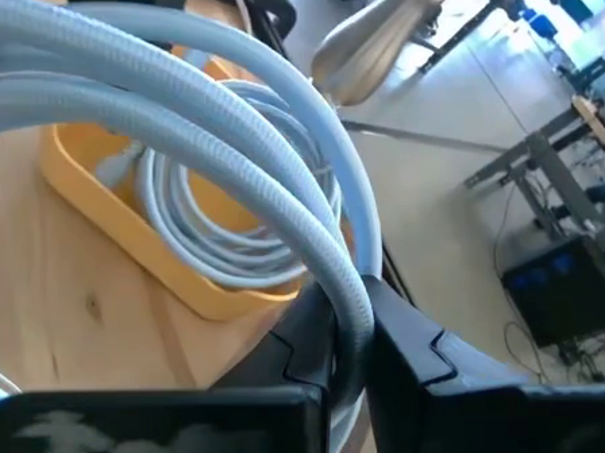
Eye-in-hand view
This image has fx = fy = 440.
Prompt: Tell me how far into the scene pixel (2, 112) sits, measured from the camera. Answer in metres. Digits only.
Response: 0.069

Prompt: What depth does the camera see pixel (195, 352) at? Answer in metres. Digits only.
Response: 0.299

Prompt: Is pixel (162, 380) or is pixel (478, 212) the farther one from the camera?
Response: pixel (478, 212)

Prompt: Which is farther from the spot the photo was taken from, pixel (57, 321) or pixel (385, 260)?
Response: pixel (385, 260)

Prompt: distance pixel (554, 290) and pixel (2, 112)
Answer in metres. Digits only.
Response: 2.845

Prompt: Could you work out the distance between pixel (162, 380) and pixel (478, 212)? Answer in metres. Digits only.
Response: 2.880

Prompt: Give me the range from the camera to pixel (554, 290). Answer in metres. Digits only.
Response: 2.467

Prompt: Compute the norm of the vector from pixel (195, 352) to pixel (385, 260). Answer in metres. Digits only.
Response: 0.234

